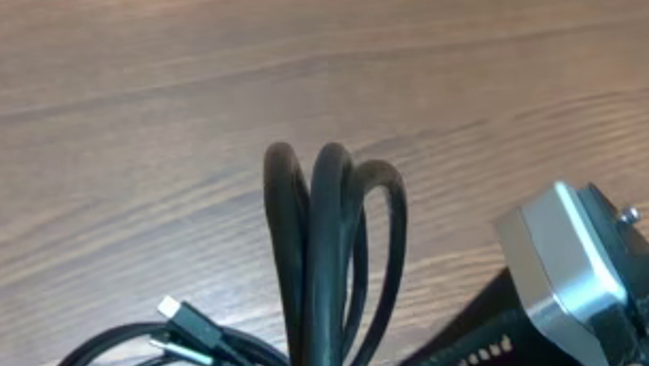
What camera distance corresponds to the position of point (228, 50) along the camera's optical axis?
649 millimetres

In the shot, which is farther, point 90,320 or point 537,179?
point 537,179

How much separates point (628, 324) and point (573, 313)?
0.044 ft

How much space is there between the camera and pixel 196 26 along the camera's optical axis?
65.3 centimetres

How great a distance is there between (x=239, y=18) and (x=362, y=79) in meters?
0.13

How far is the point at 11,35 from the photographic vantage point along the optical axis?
0.60m

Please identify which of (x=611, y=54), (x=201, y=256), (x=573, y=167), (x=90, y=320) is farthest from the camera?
(x=611, y=54)

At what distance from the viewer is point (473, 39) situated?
2.370 ft

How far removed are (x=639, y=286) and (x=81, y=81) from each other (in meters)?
0.53

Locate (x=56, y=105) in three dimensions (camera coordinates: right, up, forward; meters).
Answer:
(-0.226, 0.066, 0.587)

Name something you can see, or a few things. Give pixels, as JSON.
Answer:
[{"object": "cables", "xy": [333, 243]}]

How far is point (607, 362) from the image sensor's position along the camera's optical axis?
6.98 inches

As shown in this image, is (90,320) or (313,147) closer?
(90,320)

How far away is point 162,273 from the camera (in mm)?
545

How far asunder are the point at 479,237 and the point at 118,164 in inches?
12.64

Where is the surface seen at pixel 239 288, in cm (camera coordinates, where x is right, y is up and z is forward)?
(-6.8, -8.4, 55.4)

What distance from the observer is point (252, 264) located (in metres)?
0.56

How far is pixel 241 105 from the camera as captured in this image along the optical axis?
627mm
